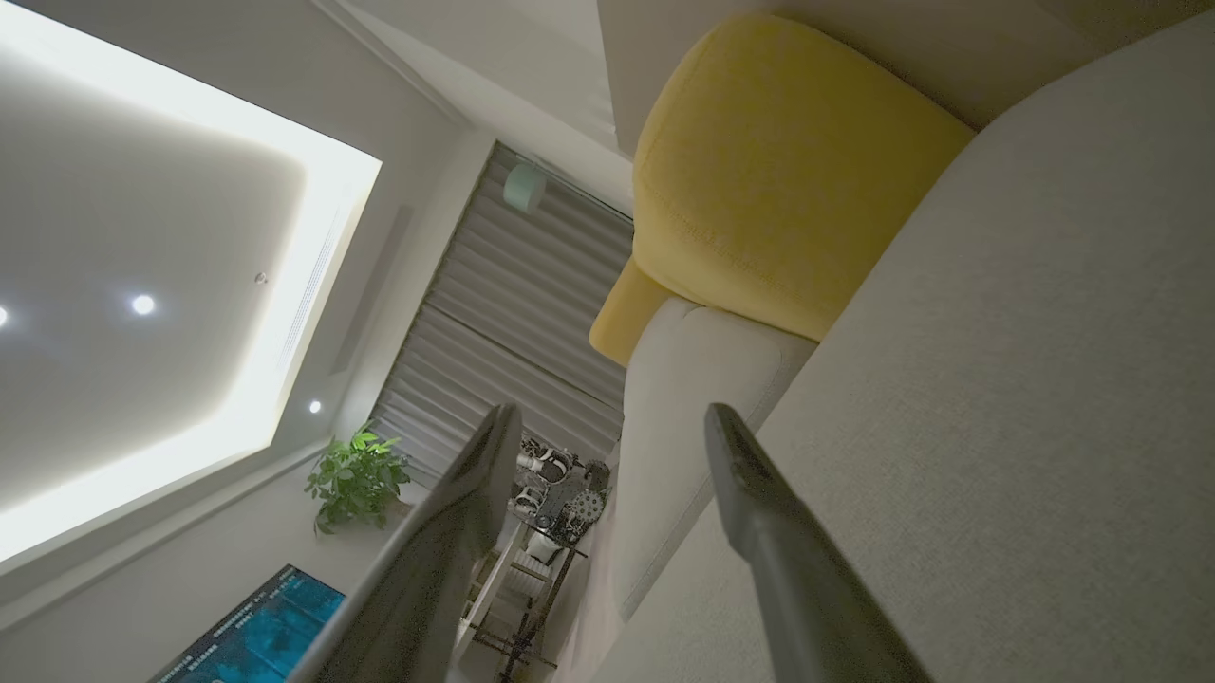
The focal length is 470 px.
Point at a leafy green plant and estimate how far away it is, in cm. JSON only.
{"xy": [356, 477], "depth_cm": 334.6}
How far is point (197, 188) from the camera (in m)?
2.07
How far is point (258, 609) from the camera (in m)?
2.51
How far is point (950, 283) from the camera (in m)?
0.33
